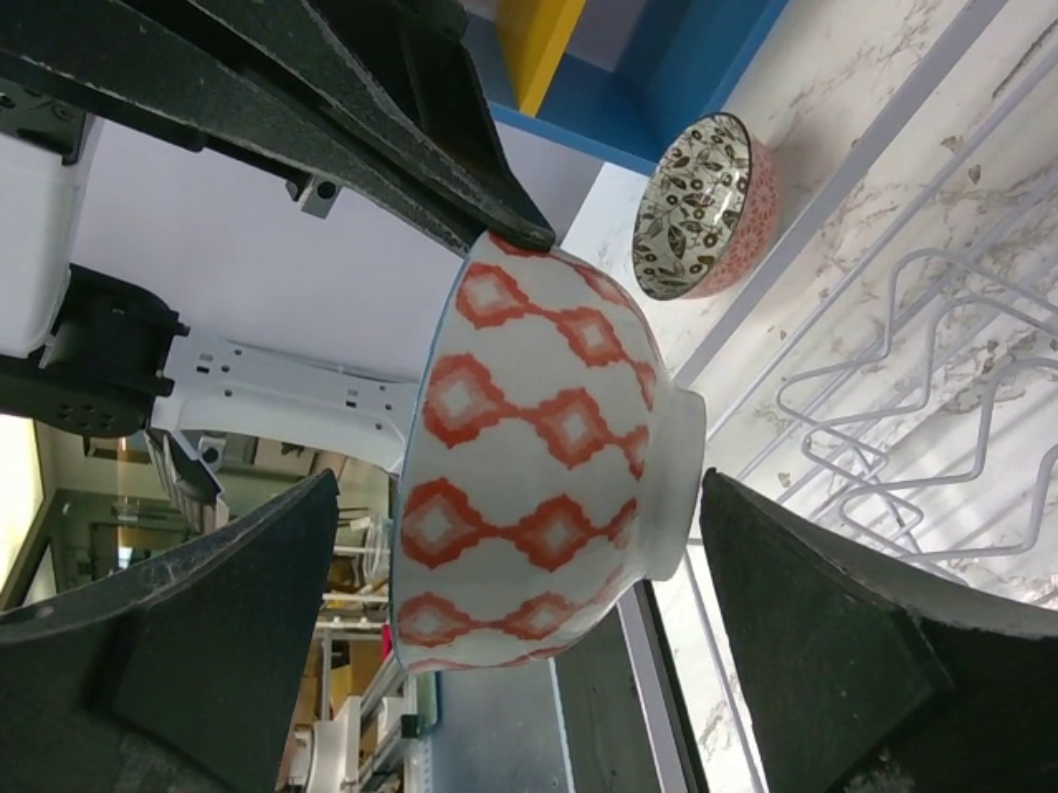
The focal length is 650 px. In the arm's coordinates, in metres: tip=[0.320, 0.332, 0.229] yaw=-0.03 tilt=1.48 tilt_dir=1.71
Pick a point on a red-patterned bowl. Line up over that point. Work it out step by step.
Red-patterned bowl: pixel (552, 471)
Going straight down, the gripper lands at: (1048, 582)
Offset right in the image ≈ 0.028 m, after correcting for the viewing angle (in raw pixels, the point is left of the landing spot)
Offset up in the image ≈ -0.007 m, after correcting for the viewing angle (in raw pixels, the point is above the landing spot)
Image right, in the arm's axes = (cos(yaw), sin(yaw)) = (cos(-0.03), sin(-0.03)) = (1.000, -0.030)
Image up, in the arm's axes = (-sin(yaw), cos(yaw)) = (0.030, 1.000)
Move = offset right × image right + offset up × image up = 0.028 × (1.000, -0.030) + (-0.007) × (0.030, 1.000) = (0.028, -0.008) m
New position = tip + move = (0.320, 0.332) + (0.028, -0.008) = (0.348, 0.324) m
Length of the move = √(0.028² + (-0.008)²) = 0.029 m
Lined up before moving (within 0.02 m)? 0.029 ≥ 0.02, so no
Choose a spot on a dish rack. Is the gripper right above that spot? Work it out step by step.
Dish rack: pixel (923, 458)
Going straight down, the gripper lands at: (1048, 582)
Offset right in the image ≈ -0.030 m
Offset up in the image ≈ 0.061 m
Image right, in the arm's axes = (cos(yaw), sin(yaw)) = (cos(-0.03), sin(-0.03)) = (1.000, -0.030)
Image up, in the arm's axes = (-sin(yaw), cos(yaw)) = (0.030, 1.000)
Move = offset right × image right + offset up × image up = -0.030 × (1.000, -0.030) + 0.061 × (0.030, 1.000) = (-0.028, 0.062) m
New position = tip + move = (0.320, 0.332) + (-0.028, 0.062) = (0.292, 0.394) m
Length of the move = √((-0.028)² + 0.062²) = 0.068 m
Lined up (within 0.02 m)? 0.068 ≥ 0.02, so no
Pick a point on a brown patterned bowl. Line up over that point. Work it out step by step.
Brown patterned bowl: pixel (706, 218)
Going straight down, the gripper lands at: (1048, 582)
Offset right in the image ≈ -0.110 m
Offset up in the image ≈ 0.272 m
Image right, in the arm's axes = (cos(yaw), sin(yaw)) = (cos(-0.03), sin(-0.03)) = (1.000, -0.030)
Image up, in the arm's axes = (-sin(yaw), cos(yaw)) = (0.030, 1.000)
Move = offset right × image right + offset up × image up = -0.110 × (1.000, -0.030) + 0.272 × (0.030, 1.000) = (-0.102, 0.275) m
New position = tip + move = (0.320, 0.332) + (-0.102, 0.275) = (0.218, 0.607) m
Length of the move = √((-0.102)² + 0.275²) = 0.293 m
Lined up before moving (within 0.02 m)? 0.293 ≥ 0.02, so no
